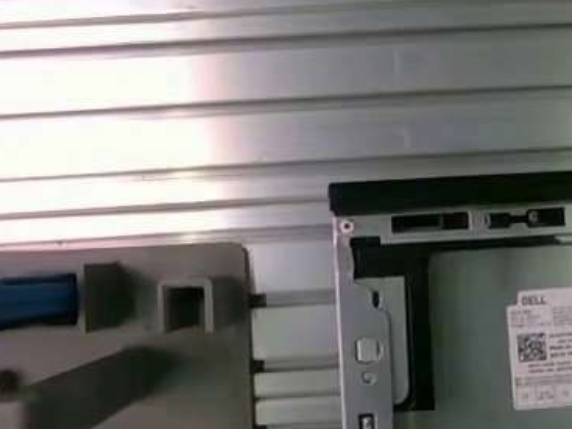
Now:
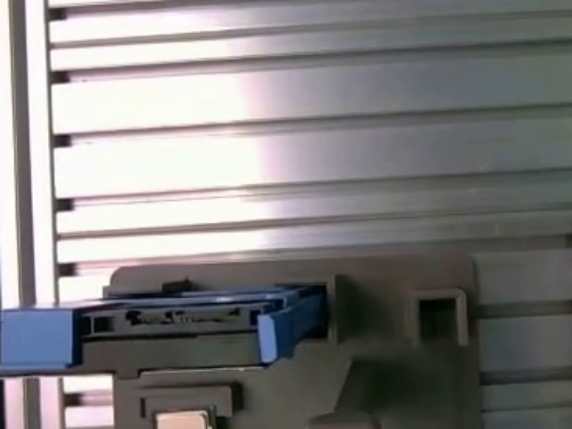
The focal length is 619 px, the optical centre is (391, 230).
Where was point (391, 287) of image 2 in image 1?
[164, 277]
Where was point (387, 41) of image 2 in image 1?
[165, 34]
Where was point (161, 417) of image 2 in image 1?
out of view
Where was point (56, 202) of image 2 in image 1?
out of view
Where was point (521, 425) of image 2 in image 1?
[293, 412]
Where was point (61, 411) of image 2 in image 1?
out of view
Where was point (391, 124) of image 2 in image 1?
[169, 115]
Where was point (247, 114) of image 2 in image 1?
[25, 106]
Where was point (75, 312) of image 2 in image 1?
out of view
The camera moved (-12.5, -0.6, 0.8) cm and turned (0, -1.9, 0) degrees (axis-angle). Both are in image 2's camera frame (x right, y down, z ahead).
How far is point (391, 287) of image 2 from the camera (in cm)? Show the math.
Match in image 1: (164, 277)
Lens distortion: small
Corrected for the turn = (164, 277) rotated by (0, 1.9, 0) degrees = (187, 276)
Shift in x = 187 − 391 = -204 px
Pixels from centre = 187 − 391 = -204 px
Depth = (focal length × move right − pixels from centre × move ahead) / shift = (619 × (-12.5) − (-204) × 0.8) / (-204) = (-7737.5 − (-163.2)) / (-204) = -7574.3 / (-204) = 37.1 cm
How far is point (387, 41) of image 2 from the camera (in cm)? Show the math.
Match in image 1: (165, 34)
Lens distortion: small
Corrected for the turn = (165, 34) rotated by (0, 1.9, 0) degrees = (188, 36)
Shift in x = 188 − 387 = -199 px
Pixels from centre = 188 − 391 = -203 px
Depth = (focal length × move right − pixels from centre × move ahead) / shift = (619 × (-12.5) − (-203) × 0.8) / (-199) = (-7737.5 − (-162.4)) / (-199) = -7575.1 / (-199) = 38.1 cm
